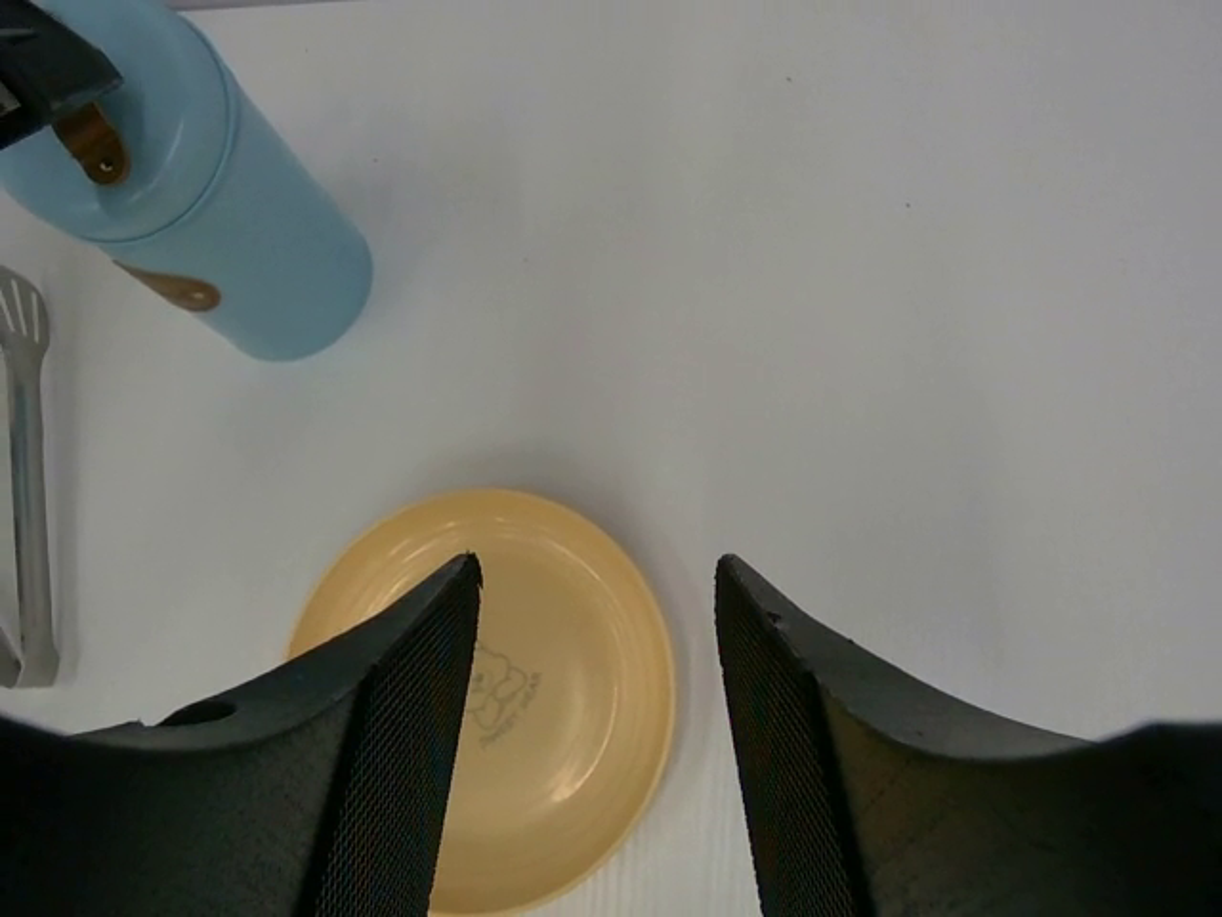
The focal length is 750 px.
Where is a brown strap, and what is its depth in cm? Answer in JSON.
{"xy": [90, 138], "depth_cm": 30.2}
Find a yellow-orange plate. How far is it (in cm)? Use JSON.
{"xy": [569, 698], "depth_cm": 37.2}
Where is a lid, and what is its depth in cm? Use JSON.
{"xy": [167, 109], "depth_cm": 31.0}
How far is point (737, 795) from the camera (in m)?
0.352
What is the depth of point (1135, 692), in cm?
34.1
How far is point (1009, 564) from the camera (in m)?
0.365
